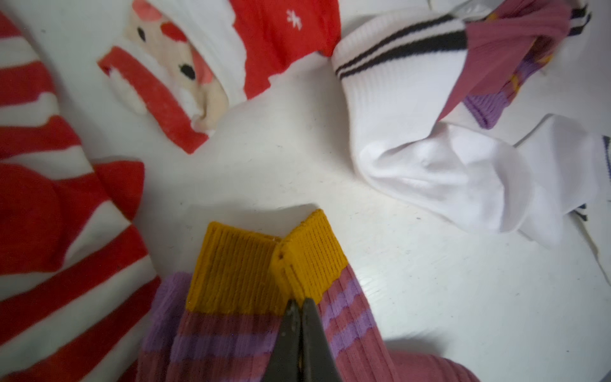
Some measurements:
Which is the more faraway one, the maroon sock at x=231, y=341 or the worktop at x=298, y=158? Farther: the worktop
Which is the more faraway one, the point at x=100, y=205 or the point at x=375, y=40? Farther: the point at x=375, y=40
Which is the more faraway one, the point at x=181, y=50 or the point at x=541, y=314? Farther: the point at x=541, y=314
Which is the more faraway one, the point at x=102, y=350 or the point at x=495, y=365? Farther: the point at x=495, y=365
